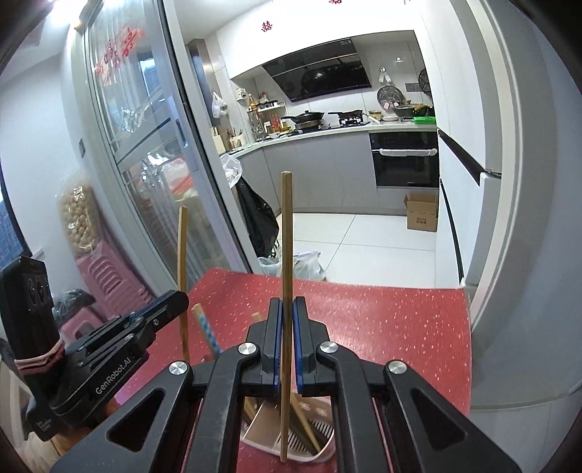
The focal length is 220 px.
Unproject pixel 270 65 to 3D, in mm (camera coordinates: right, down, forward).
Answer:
(-134, -1713, 1576)

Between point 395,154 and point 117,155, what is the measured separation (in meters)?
1.743

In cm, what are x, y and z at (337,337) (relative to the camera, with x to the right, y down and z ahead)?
(10.2, 17.2, 40.4)

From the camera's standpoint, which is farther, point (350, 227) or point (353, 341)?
point (350, 227)

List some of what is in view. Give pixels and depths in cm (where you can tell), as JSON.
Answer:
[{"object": "pale utensil holder", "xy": [321, 453]}, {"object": "red table", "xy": [381, 328], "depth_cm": 38.9}, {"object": "blue-patterned handle", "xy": [207, 333], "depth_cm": 24.8}]

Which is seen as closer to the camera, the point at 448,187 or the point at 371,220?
the point at 448,187

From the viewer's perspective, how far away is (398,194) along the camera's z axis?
1.629 m

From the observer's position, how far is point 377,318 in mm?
410

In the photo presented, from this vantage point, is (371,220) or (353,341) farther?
(371,220)

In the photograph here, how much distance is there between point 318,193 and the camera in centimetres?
203.7

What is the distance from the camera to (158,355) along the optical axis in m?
0.458

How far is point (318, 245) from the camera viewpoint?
5.659 ft

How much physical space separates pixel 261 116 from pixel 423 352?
2.468 metres

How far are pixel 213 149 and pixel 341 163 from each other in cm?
145.1

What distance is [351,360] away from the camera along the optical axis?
0.232ft

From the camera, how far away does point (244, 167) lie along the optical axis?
6.615 feet

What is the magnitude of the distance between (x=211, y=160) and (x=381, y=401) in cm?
59.0

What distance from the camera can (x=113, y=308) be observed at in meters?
1.135
